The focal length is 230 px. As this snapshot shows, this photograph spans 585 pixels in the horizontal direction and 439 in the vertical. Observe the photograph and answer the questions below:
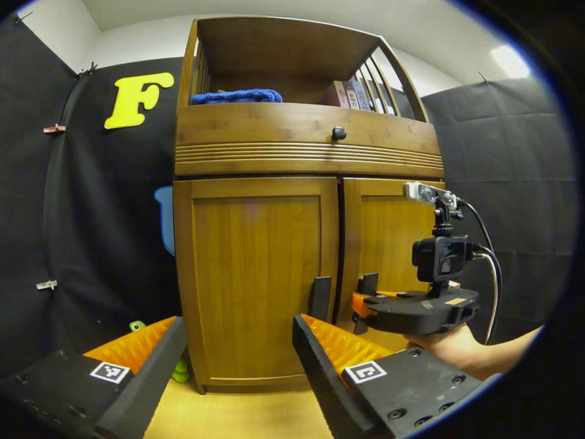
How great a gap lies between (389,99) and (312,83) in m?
0.37

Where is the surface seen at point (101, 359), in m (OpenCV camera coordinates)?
(-0.084, 0.080, 0.058)

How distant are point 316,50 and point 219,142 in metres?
0.62

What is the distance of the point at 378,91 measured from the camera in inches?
24.13

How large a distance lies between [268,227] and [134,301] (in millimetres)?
768

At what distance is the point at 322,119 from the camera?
0.39m

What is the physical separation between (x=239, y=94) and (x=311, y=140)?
0.628 ft

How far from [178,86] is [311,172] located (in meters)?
0.82

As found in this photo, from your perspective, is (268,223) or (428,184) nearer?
(268,223)

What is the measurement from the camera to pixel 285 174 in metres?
0.38

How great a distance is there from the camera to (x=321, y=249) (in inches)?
15.55

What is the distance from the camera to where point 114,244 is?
65.9 centimetres

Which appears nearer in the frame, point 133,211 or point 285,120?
point 285,120

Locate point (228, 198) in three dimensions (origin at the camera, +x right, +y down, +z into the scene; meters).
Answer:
(-0.103, -0.038, 0.354)

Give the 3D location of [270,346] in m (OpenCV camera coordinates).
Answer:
(-0.028, 0.291, 0.390)

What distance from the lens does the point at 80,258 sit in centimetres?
58.6

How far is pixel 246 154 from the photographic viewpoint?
35.7 centimetres

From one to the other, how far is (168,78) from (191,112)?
69.8cm

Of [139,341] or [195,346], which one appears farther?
[195,346]

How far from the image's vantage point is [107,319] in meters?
0.64

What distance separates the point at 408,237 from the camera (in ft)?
1.42

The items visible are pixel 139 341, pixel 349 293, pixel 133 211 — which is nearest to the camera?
pixel 139 341

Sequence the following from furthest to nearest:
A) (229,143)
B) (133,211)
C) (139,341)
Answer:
1. (133,211)
2. (229,143)
3. (139,341)
